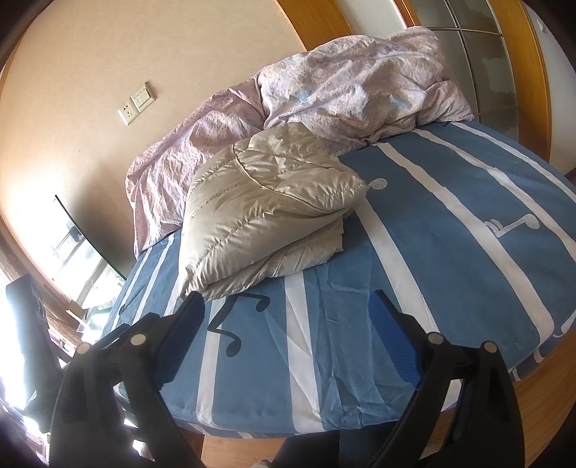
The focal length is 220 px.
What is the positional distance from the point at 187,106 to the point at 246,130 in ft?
0.92

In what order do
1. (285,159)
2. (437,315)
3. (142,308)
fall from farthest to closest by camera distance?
(142,308) → (285,159) → (437,315)

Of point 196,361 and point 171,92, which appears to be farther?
point 171,92

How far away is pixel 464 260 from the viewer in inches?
7.74

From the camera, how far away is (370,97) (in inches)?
16.84

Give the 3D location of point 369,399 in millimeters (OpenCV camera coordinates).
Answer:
(74, 148, 148)

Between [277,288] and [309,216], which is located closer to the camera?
[309,216]

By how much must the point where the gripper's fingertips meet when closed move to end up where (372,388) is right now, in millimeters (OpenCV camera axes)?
(77, 104, 26)

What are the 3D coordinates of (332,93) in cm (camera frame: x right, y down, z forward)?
(10.8, -33.9, 44.6)

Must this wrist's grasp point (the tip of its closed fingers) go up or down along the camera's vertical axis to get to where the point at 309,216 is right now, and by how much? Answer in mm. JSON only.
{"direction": "up", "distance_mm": 59}

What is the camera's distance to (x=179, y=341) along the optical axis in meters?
0.08

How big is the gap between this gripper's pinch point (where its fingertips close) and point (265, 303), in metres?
0.18

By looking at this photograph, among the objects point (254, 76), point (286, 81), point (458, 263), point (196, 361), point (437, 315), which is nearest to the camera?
point (437, 315)

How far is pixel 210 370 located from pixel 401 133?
660 millimetres

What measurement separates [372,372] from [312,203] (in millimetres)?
201

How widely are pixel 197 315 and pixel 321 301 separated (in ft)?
0.61

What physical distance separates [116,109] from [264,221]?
0.85 metres

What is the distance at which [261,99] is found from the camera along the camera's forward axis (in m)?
0.54

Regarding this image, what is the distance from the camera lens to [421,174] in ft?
1.12

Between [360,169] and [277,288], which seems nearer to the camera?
[277,288]

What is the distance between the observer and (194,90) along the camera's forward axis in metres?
0.57

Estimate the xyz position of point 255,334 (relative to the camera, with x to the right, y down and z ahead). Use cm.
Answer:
(-4.1, 12.8, 26.0)

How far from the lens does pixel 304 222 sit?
27.1 cm

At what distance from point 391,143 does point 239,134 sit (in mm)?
402

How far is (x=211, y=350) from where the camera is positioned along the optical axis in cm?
26.6

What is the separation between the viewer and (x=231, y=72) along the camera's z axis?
0.54 m

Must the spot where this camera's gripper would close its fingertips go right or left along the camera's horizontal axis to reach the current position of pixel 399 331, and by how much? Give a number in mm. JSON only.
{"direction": "right", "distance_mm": 41}
